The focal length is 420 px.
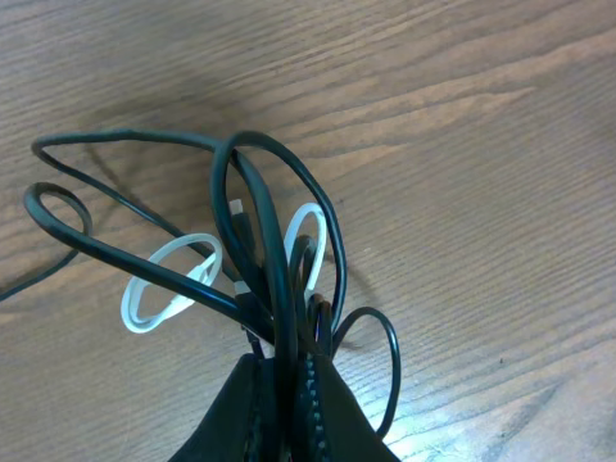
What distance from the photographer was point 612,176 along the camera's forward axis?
296 millimetres

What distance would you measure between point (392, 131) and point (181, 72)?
15.0 cm

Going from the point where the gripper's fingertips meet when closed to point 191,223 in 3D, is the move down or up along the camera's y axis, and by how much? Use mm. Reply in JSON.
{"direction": "up", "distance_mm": 38}

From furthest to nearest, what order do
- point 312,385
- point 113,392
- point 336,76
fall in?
point 336,76
point 113,392
point 312,385

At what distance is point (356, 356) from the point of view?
0.864 ft

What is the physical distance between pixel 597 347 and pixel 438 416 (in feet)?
0.38

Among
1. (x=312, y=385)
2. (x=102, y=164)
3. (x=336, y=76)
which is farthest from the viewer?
(x=336, y=76)

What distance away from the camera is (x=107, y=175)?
0.27m

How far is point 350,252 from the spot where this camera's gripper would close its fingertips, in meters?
0.18

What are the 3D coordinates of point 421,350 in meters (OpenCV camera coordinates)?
(0.071, 0.076, 0.267)

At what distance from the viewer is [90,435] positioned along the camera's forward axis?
24.4cm

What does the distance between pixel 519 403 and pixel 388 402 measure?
0.08 meters

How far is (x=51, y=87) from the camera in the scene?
27.4 centimetres

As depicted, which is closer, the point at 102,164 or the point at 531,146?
the point at 102,164

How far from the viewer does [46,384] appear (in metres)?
0.25

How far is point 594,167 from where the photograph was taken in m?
0.30

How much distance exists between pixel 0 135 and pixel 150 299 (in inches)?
5.97

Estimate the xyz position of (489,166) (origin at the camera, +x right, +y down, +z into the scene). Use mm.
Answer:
(123, -44, 290)

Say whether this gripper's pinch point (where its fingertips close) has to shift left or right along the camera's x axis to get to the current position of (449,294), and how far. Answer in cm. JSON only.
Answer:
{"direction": "right", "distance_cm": 9.7}

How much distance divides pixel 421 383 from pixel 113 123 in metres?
0.26

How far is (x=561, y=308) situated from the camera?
278 millimetres

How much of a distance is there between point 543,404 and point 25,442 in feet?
1.05

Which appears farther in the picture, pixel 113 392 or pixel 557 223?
pixel 557 223

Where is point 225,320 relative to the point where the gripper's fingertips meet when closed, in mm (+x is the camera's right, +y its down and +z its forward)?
(-46, 22, 165)

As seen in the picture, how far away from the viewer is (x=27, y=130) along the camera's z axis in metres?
0.27

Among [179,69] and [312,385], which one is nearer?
[312,385]

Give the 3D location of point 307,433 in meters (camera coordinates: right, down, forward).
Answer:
(0.000, 0.034, 0.070)
